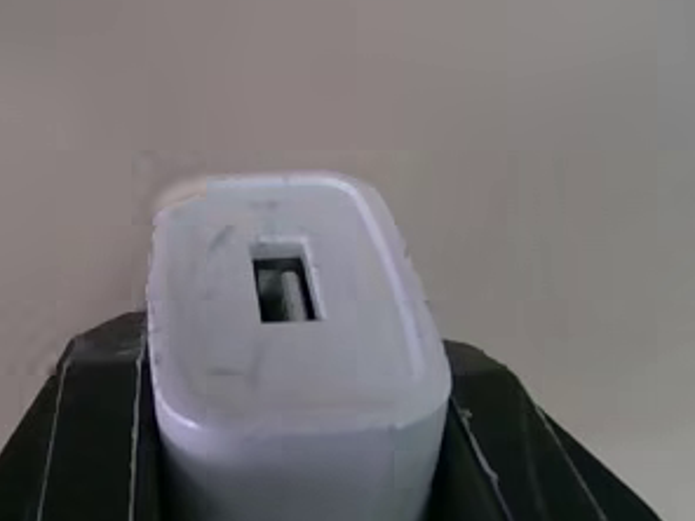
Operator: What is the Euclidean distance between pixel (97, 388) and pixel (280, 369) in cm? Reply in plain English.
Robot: Just about 1.6 centimetres.
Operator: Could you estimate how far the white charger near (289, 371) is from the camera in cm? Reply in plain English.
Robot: Around 7.2 centimetres.
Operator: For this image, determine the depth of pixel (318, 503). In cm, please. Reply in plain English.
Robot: Close to 7.1 centimetres.
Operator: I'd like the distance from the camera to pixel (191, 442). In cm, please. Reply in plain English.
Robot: 6.7 centimetres or so.
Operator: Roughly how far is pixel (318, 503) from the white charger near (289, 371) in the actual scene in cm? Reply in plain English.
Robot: Roughly 1.0 centimetres.
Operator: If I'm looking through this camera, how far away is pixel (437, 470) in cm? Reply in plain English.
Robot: Depth: 7.6 centimetres.
